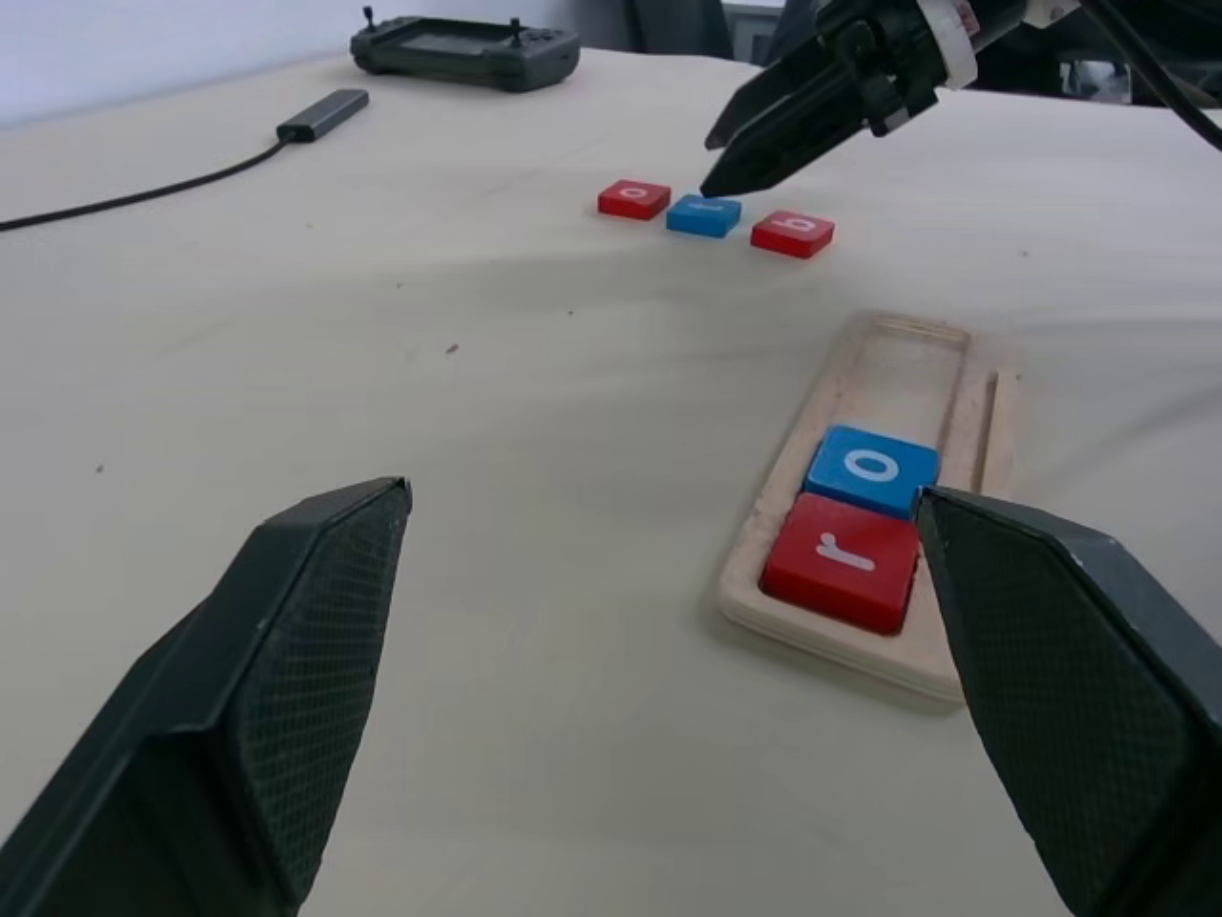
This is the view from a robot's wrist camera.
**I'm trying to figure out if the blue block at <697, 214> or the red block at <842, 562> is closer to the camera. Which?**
The red block

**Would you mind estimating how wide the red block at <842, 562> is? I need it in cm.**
Around 3.0cm

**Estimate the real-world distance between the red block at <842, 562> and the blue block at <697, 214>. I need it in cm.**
Around 23.5cm

